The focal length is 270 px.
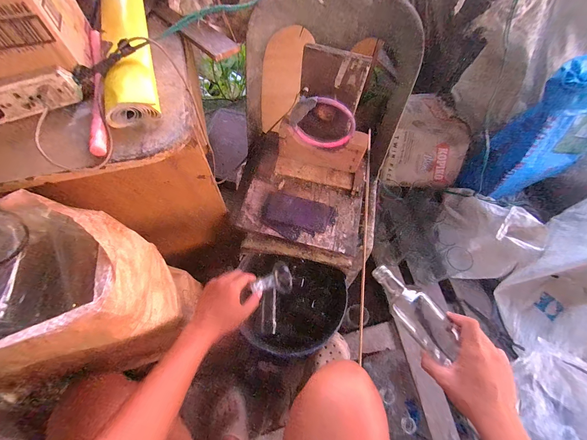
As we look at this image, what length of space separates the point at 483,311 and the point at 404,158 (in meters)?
0.582

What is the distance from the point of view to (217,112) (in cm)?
143.0

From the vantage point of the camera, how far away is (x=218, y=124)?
1.461m

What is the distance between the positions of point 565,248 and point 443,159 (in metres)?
0.441

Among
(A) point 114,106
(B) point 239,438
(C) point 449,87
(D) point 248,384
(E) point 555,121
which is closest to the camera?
(A) point 114,106

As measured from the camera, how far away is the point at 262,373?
0.895 m

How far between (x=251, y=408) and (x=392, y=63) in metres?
1.034

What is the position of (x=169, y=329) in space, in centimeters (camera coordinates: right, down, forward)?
(-22.1, 19.4, 47.3)

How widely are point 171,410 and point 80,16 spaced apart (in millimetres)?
640

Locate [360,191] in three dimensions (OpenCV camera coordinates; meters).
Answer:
(0.177, -0.075, 0.703)

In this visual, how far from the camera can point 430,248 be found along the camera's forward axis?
92.6 centimetres

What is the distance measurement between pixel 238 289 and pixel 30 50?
0.471 metres

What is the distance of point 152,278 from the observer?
449 mm

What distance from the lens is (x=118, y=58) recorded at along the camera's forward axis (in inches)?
15.84

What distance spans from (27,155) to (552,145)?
1.240 metres

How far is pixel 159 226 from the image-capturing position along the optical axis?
65.5 centimetres

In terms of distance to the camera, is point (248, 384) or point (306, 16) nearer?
point (306, 16)

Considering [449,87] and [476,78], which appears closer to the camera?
[476,78]

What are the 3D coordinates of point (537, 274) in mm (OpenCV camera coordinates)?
(764, 169, 833)

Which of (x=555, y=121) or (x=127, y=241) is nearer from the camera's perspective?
(x=127, y=241)

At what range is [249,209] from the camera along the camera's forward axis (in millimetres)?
673

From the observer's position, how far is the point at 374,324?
89.1 cm

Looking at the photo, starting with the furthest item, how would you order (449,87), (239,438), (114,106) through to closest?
1. (449,87)
2. (239,438)
3. (114,106)
